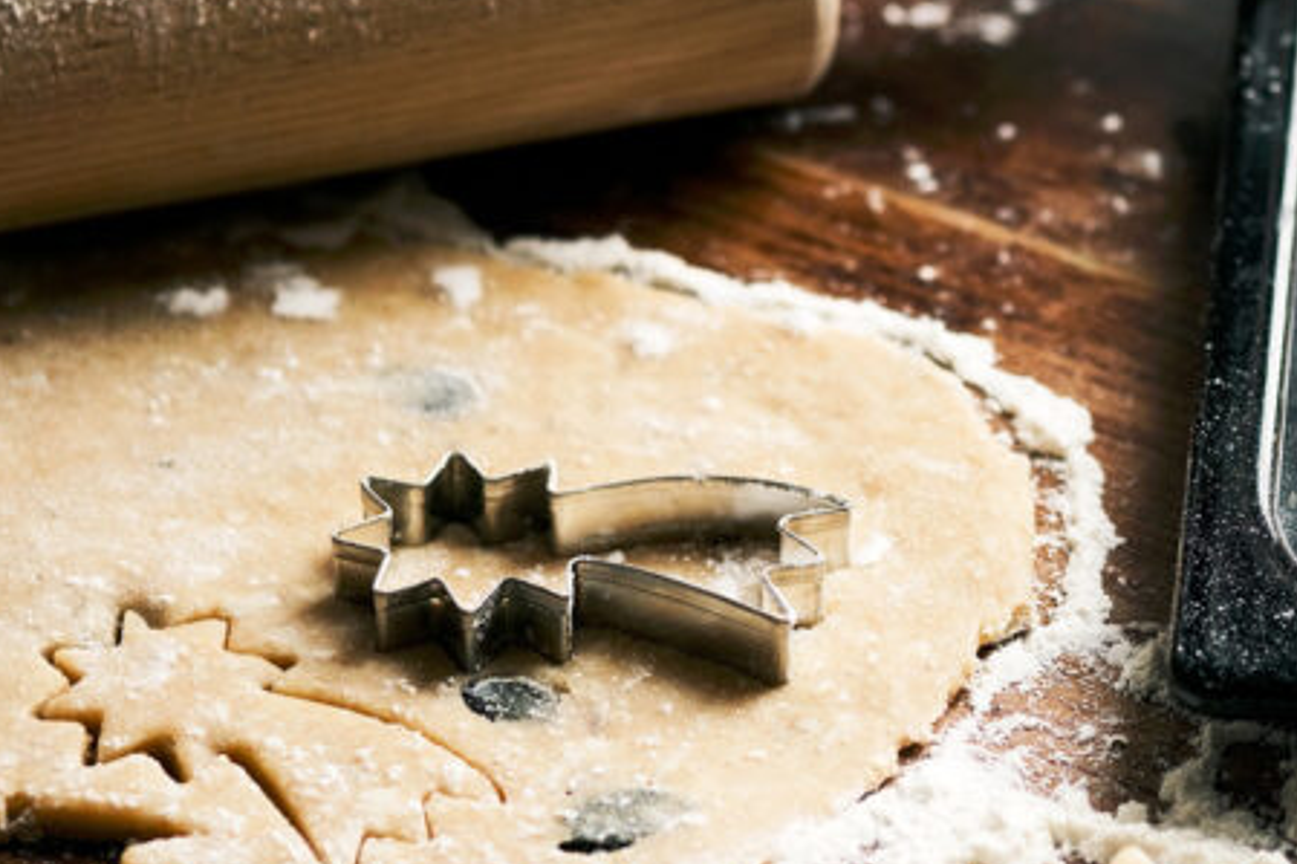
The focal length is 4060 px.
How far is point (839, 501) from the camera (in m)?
0.54
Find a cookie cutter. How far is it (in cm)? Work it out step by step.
Position in the image: (587, 564)
Edges: (339, 559), (842, 564)
Size in the image = √((842 - 339)² + (564 - 559)²) = 503 px
Real size ≈ 6.6 cm
Distance = focal length × real size / size in the image = 4060 × 6.6 / 503 = 53.3 cm
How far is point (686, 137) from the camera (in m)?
0.64
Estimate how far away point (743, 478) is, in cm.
54.9
